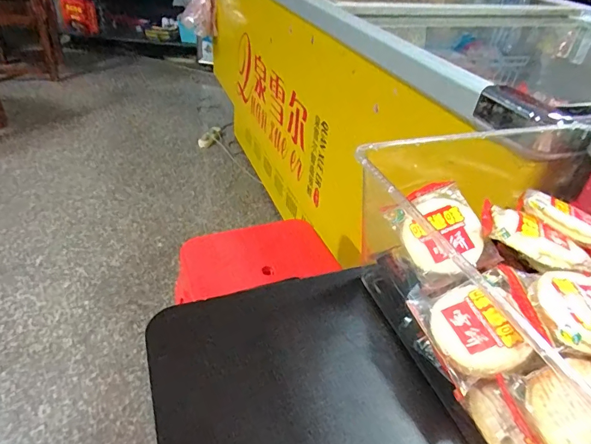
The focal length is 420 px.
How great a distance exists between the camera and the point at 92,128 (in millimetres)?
2271

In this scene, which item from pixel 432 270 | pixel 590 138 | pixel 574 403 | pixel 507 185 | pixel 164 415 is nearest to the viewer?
pixel 574 403

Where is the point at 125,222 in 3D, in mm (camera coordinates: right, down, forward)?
(-678, 1, 1693)

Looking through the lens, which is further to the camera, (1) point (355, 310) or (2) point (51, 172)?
(2) point (51, 172)

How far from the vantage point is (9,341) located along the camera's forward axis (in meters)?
1.182

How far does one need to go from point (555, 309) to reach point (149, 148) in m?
2.173

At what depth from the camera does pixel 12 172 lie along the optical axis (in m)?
1.866

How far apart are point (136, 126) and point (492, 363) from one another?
8.025 feet

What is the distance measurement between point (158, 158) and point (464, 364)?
78.98 inches

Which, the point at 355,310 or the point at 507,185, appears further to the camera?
the point at 507,185

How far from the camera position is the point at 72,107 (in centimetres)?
243.2

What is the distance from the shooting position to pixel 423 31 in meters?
1.189

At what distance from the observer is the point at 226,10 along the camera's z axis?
2.097m

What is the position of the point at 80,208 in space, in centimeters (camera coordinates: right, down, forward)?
(-86.4, -5.6, 169.7)

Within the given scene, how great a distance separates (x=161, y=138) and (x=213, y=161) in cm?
38.0

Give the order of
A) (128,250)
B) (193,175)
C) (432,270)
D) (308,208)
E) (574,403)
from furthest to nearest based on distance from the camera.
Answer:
(193,175) → (128,250) → (308,208) → (432,270) → (574,403)

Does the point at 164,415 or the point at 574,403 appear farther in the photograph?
the point at 164,415

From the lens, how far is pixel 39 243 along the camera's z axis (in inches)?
60.09

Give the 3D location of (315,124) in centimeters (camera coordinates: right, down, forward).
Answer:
(5.3, -25.5, 111.6)

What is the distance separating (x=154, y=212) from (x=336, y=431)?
1.579m

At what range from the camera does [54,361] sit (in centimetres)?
115.1

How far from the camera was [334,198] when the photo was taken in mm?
1187

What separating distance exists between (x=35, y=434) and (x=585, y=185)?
1.208 metres
